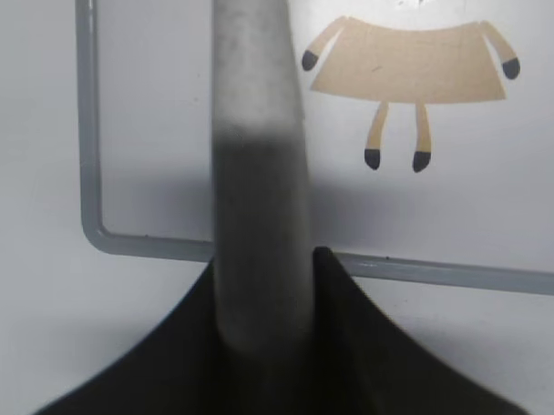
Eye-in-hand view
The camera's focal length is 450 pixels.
How far is point (492, 89) from me, looking through this camera? Use cm.
=> Around 14.1 cm.
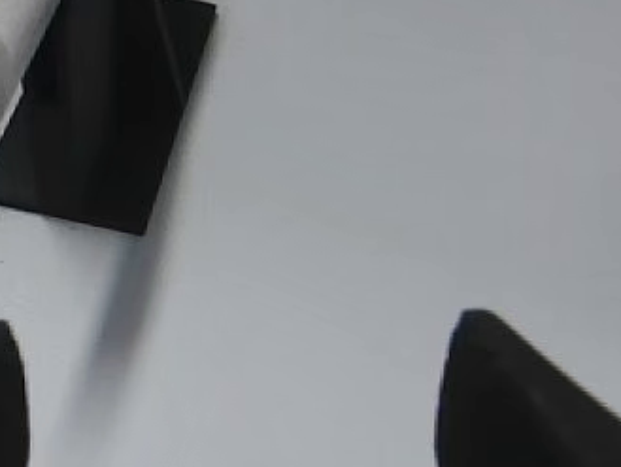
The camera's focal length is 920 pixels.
How far is point (219, 67) from me, looking through this camera? Use cm.
=> Around 47.5 cm.
